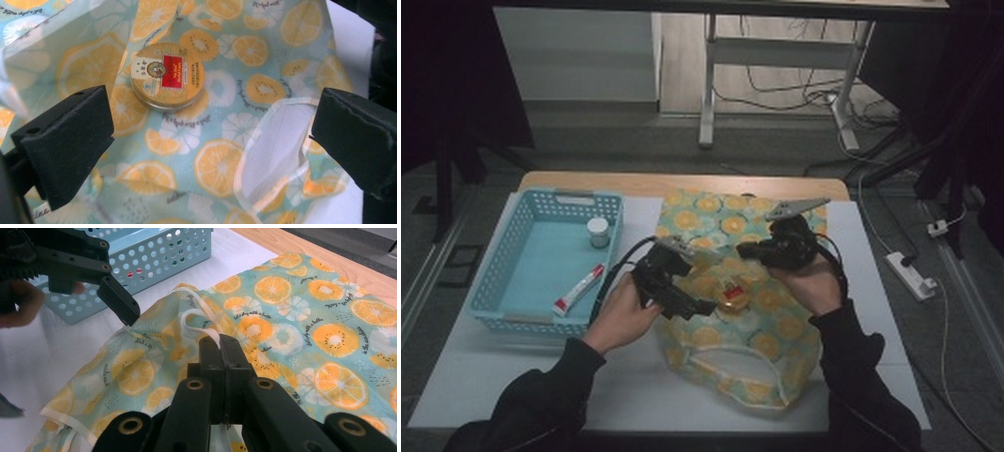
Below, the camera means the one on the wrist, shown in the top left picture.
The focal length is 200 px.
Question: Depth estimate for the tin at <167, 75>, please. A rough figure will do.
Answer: Somewhere near 19 cm.

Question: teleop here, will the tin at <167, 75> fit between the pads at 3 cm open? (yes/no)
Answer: No

